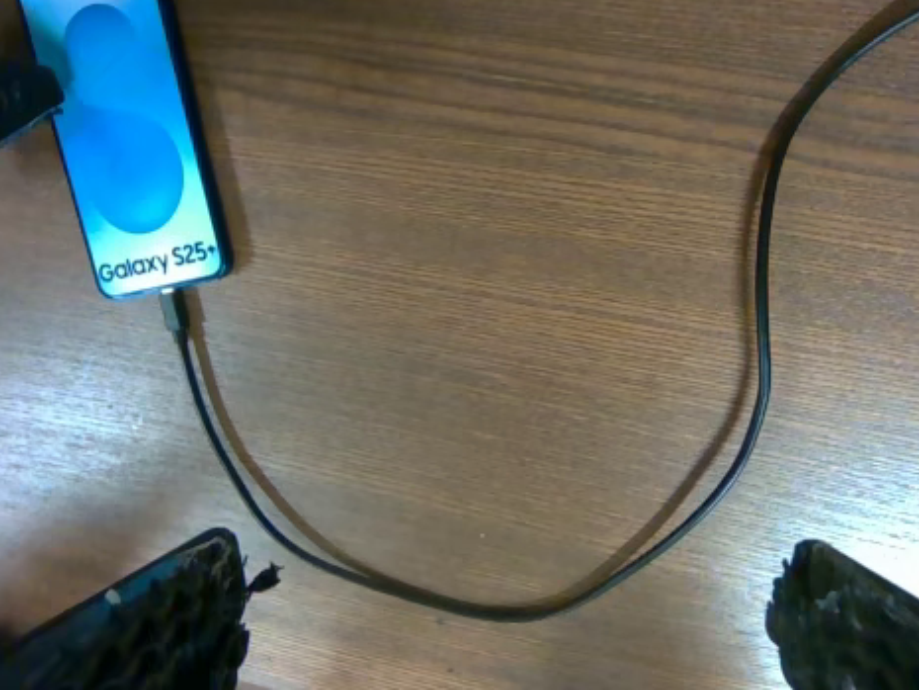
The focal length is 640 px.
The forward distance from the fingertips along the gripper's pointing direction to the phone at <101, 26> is 0.250m.
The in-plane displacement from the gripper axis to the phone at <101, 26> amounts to 0.194m left and 0.078m up.
